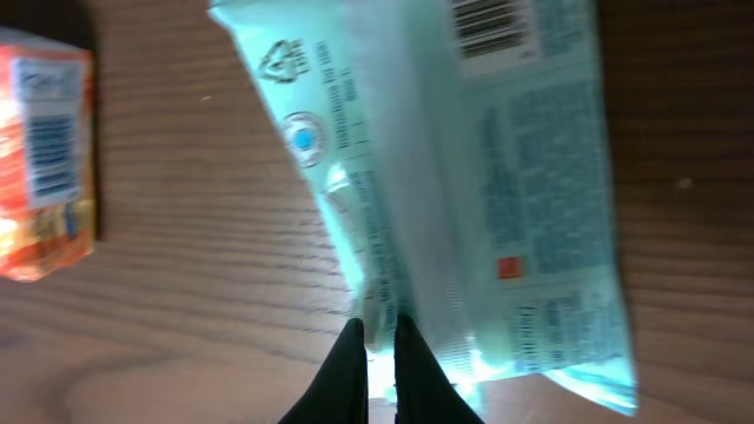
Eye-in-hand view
From the viewpoint of this photo, the pale green soft pack near (432, 95) is 3.2 inches away.
The barcode near (51, 130) sits 4.5 inches from the camera.
The depth at the packet near (45, 66) is 4.2 inches.
Along its longest axis, the barcode near (51, 130) measures 1.0 inches.
